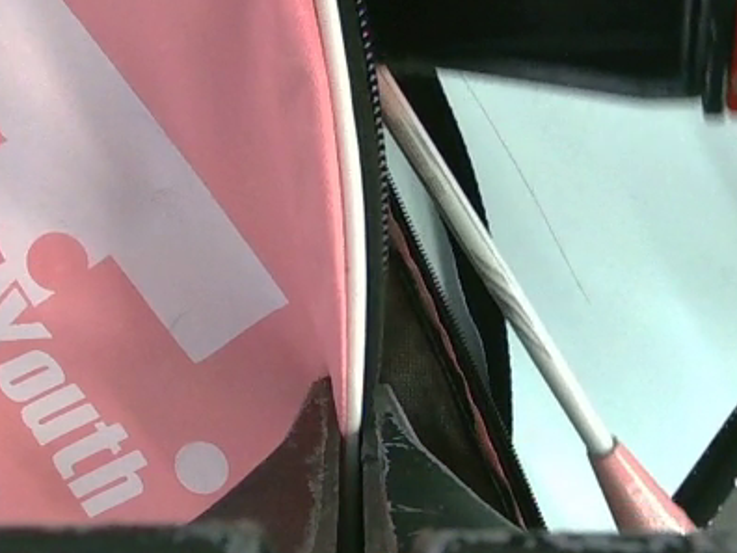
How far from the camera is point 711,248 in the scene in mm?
323

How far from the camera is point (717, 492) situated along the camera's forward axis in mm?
316

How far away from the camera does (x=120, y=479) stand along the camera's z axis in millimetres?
181

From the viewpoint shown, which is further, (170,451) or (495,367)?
(495,367)

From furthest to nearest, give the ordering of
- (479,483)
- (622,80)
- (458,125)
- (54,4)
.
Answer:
(458,125) → (479,483) → (54,4) → (622,80)

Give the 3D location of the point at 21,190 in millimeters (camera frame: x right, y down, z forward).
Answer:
(-85, -21, 177)

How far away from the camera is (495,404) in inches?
9.90

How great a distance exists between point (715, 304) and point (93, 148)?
0.268 meters

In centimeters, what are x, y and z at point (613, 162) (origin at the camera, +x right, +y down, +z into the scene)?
(9.8, -4.6, 29.5)

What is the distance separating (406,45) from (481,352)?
12.9 centimetres

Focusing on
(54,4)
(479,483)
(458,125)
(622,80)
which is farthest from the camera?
(458,125)

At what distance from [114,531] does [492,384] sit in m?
0.225

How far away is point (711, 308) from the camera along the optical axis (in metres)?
0.321

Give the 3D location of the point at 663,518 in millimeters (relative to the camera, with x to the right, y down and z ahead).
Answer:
(71, 58, 173)

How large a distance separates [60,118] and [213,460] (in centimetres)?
9.0

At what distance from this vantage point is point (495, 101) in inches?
10.51

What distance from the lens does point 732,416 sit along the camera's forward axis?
12.98 inches

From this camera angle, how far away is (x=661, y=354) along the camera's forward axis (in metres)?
0.304

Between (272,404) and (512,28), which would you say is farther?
(272,404)

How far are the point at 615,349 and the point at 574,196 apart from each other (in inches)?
2.49

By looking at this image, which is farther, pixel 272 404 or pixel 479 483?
pixel 479 483

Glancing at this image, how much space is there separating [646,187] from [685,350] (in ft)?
0.237

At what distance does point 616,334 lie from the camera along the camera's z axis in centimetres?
29.1
